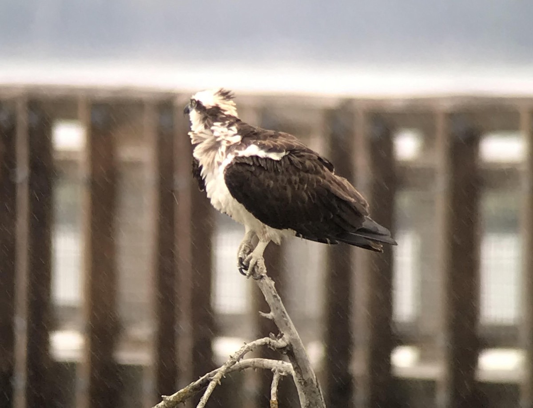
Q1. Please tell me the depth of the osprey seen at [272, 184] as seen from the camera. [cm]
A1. 182.2 cm

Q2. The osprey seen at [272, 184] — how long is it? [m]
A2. 0.530 m

